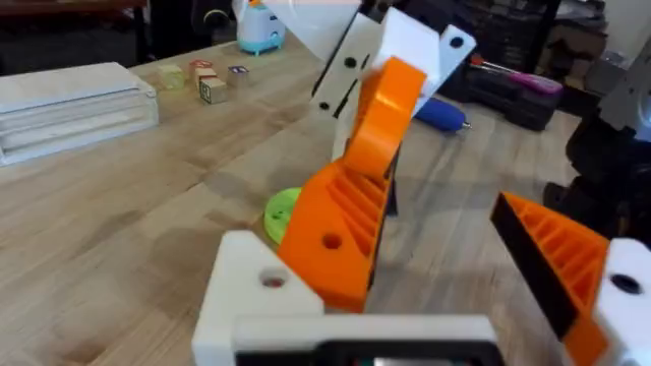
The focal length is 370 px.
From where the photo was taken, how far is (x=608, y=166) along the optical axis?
39.3 centimetres

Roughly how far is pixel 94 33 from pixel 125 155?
10.609ft

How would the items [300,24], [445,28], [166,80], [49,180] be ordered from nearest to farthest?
[445,28]
[300,24]
[49,180]
[166,80]

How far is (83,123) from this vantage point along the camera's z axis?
1.517ft

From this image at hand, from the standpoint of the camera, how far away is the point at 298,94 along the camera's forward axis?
683mm

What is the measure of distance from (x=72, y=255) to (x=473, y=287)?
0.378m

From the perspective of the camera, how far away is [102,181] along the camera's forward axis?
407 millimetres

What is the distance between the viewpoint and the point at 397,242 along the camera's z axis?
16.10 inches

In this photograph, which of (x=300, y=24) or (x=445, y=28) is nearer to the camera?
(x=445, y=28)

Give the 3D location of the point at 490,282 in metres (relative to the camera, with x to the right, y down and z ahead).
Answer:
(0.175, 0.099, 0.385)

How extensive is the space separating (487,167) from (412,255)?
0.874ft

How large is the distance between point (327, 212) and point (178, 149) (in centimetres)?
40.1

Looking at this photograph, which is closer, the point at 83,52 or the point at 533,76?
the point at 533,76

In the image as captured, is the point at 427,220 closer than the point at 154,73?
Yes

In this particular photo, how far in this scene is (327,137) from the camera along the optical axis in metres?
0.568

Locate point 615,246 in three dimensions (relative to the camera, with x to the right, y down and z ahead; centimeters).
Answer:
(10.2, 2.1, 12.8)

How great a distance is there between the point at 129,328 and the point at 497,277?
1.151 feet

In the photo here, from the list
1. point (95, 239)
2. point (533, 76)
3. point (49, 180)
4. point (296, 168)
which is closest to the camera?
point (95, 239)

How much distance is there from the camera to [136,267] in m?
0.325

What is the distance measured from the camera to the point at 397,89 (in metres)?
0.156

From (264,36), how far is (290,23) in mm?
572

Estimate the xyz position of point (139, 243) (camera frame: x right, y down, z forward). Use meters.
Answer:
(-0.171, 0.053, 0.347)

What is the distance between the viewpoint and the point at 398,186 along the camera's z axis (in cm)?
49.7
